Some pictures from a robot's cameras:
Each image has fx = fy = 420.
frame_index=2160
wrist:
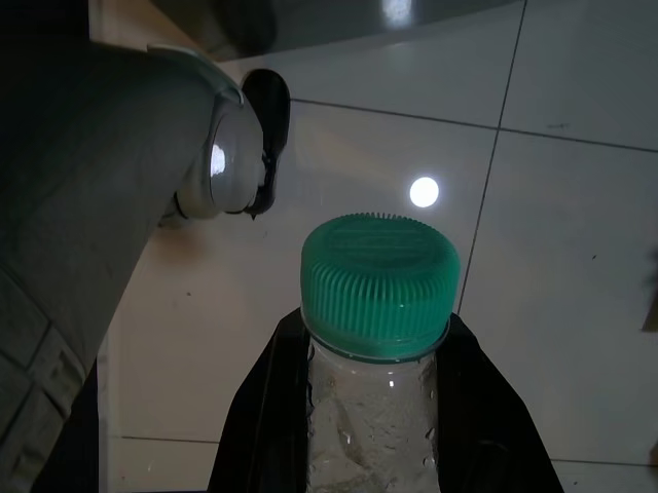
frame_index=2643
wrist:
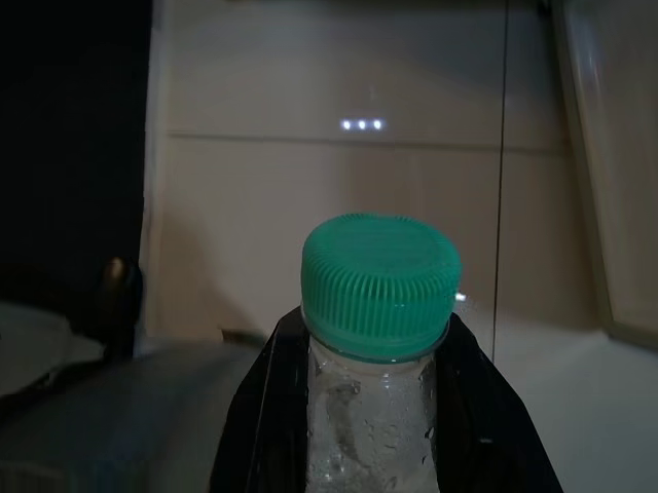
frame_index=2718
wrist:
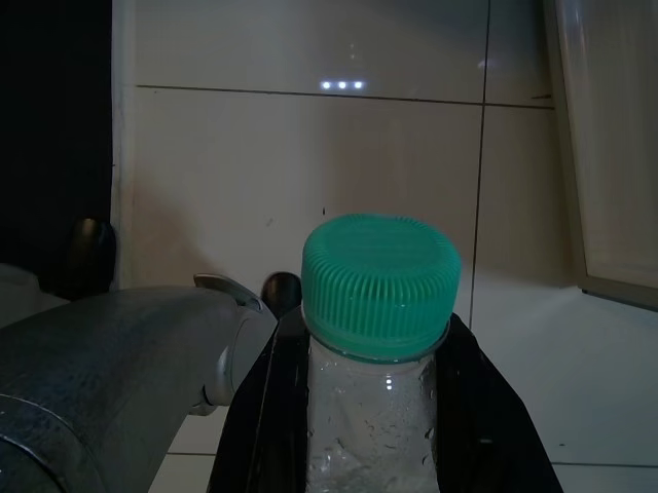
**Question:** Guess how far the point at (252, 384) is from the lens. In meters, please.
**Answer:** About 0.075 meters.

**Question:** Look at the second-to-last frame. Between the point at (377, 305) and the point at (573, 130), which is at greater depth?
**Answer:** My answer is the point at (573, 130).

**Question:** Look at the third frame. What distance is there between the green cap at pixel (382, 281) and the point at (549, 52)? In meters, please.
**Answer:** Best guess: 0.692 meters.

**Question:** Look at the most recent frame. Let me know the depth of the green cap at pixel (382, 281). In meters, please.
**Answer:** About 0.066 meters from the camera.

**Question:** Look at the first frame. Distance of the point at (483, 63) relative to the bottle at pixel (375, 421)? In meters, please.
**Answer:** Around 0.611 meters, point to point.

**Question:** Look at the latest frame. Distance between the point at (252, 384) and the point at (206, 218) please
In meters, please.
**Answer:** They're about 0.622 meters apart.

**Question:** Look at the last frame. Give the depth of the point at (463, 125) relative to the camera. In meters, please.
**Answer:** That's 0.659 meters.

